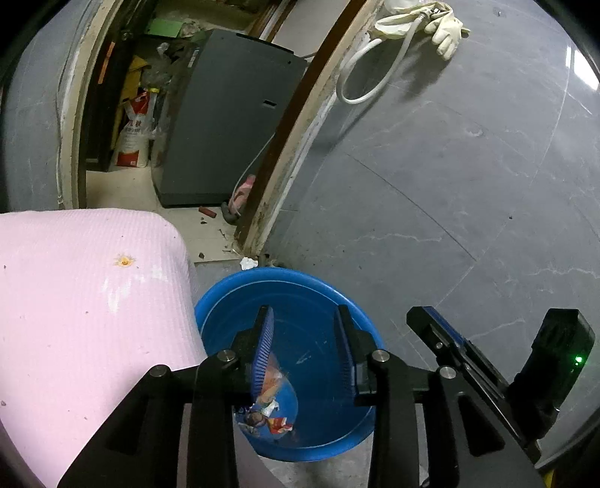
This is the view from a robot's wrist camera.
[request] How far is the blue plastic basin at 224,296 from me, looking through this camera (inches)?
[reply] Looks like 11.2 in.
[request] What's the camera's distance to the white hose at 394,67 (inches)?
[reply] Around 18.8 in.
[request] Could you work out the distance between the white hose at 394,67 and the blue plastic basin at 224,296 (inches)?
[reply] I'd say 29.2 in.
[request] What's farther from the viewpoint: pixel 287,86 or the colourful wrapper at 272,398?
[reply] I'd go with pixel 287,86.
[request] Is pixel 168,356 more distant from the camera than 6.2 in? Answer yes or no.
[reply] no
[request] how far between pixel 426,294 and pixel 111,172
I need it in inches.
[reply] Around 64.1 in, point to point.
[request] Estimate the camera's range to pixel 453,324. I need it in inches.
[reply] Depth: 19.0 in.
[request] Where along the depth axis is pixel 426,294, counting from the camera (inches)?
[reply] 21.4 in.
